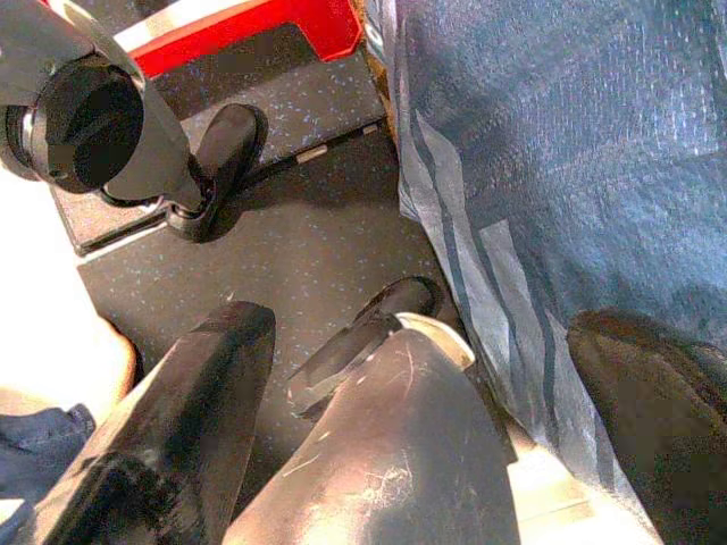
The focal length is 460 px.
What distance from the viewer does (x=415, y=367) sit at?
0.627 ft

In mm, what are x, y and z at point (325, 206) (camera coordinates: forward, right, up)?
(602, -51, 80)

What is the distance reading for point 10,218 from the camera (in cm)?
65.4

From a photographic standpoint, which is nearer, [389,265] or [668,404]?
[668,404]

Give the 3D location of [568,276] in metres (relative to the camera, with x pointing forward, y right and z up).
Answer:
(0.189, 0.084, -0.004)

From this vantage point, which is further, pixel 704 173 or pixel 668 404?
pixel 704 173

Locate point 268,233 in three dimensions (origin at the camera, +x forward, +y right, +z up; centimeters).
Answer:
(61.0, -12.7, 4.5)

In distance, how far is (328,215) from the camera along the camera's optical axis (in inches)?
23.71

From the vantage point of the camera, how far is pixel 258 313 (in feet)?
0.295

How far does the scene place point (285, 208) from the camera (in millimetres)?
606

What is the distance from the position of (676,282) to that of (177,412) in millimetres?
138

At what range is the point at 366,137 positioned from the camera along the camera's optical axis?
0.594 m

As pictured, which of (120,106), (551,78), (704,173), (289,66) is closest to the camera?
(704,173)

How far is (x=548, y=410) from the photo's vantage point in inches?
10.81

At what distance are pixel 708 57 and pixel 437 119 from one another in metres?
0.157

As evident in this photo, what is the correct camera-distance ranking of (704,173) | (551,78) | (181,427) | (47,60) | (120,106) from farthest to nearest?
1. (120,106)
2. (47,60)
3. (551,78)
4. (704,173)
5. (181,427)

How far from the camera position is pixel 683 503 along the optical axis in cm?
7.1

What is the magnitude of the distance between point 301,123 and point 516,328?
416 millimetres

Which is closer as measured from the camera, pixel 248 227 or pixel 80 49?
pixel 80 49

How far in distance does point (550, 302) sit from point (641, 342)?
0.147m

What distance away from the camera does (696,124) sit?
0.112 metres

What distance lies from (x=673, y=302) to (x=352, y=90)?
51.5 cm

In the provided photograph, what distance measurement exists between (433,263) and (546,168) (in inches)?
16.68
